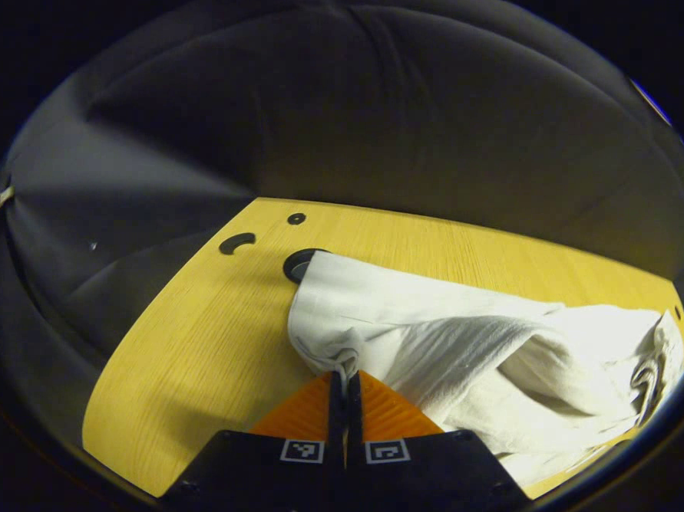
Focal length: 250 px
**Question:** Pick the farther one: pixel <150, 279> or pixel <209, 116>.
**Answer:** pixel <150, 279>

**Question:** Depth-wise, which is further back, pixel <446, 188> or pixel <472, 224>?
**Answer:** pixel <472, 224>

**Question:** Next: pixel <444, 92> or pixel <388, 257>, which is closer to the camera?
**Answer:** pixel <444, 92>

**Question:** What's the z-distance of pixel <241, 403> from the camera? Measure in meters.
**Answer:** 0.14 meters

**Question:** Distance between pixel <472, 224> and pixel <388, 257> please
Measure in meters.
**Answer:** 0.16 meters

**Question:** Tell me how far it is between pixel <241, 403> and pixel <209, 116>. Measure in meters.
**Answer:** 0.33 meters

